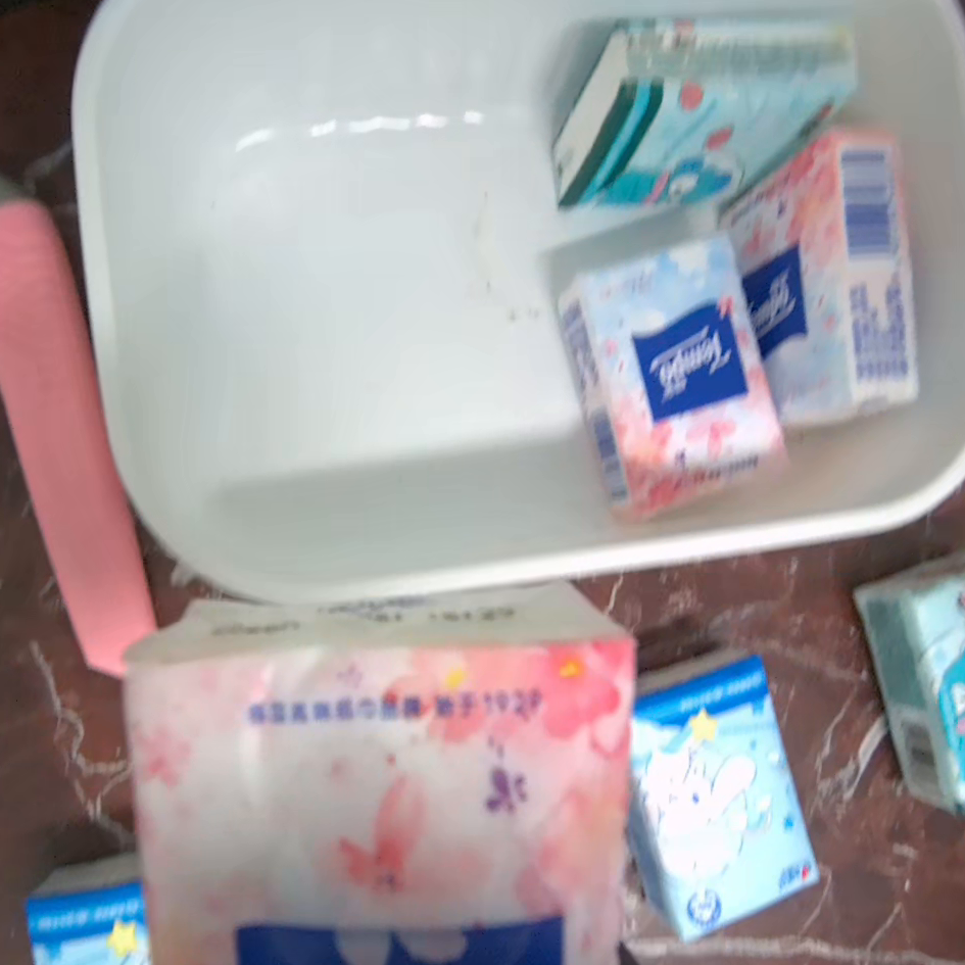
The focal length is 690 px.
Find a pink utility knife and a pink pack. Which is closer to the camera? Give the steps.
Pink utility knife: at (4, 243), depth ≈ 21.3 cm
Pink pack: at (379, 762), depth ≈ 6.3 cm
Compare the depths: 6.3 < 21.3
Closer: pink pack
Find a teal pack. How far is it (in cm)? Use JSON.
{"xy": [958, 618], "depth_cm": 22.7}
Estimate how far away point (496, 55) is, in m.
0.218
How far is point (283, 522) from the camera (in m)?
0.226
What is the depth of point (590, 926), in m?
0.067
